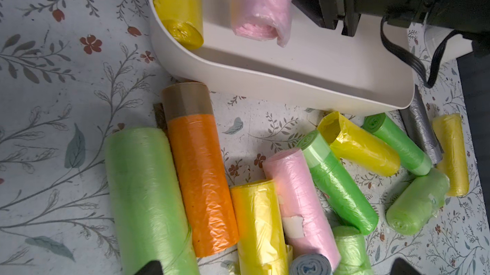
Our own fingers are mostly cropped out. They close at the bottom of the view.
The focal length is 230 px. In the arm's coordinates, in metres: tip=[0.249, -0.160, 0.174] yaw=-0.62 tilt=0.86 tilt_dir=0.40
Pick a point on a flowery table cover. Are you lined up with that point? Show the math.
Flowery table cover: pixel (57, 77)
Spot straight below the gripper: (199, 235)
Gap right in the image: about -0.119 m
Gap up in the image: about 0.122 m
Image right, in the arm's axes = (cos(yaw), sin(yaw)) = (cos(-0.62), sin(-0.62)) = (0.814, -0.581)
Image up, in the arm's axes = (-sin(yaw), cos(yaw)) = (0.581, 0.814)
Move = gap right * image right + gap up * image up = -0.119 * (0.814, -0.581) + 0.122 * (0.581, 0.814) = (-0.026, 0.168) m
Goal = tip + move = (0.249, -0.160) + (-0.026, 0.168) = (0.223, 0.008) m
Distance to move = sqrt((-0.026)^2 + 0.168^2) = 0.170 m
Lined up (within 0.02 m)? 0.170 >= 0.02, so no
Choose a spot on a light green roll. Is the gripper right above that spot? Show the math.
Light green roll: pixel (152, 227)
Spot straight below the gripper: (199, 235)
Gap right in the image: about -0.038 m
Gap up in the image: about 0.008 m
Image right, in the arm's axes = (cos(yaw), sin(yaw)) = (cos(-0.62), sin(-0.62)) = (0.814, -0.581)
Image up, in the arm's axes = (-sin(yaw), cos(yaw)) = (0.581, 0.814)
Move = gap right * image right + gap up * image up = -0.038 * (0.814, -0.581) + 0.008 * (0.581, 0.814) = (-0.026, 0.029) m
Goal = tip + move = (0.249, -0.160) + (-0.026, 0.029) = (0.223, -0.131) m
Distance to move = sqrt((-0.026)^2 + 0.029^2) = 0.039 m
Lined up (within 0.02 m)? 0.039 >= 0.02, so no
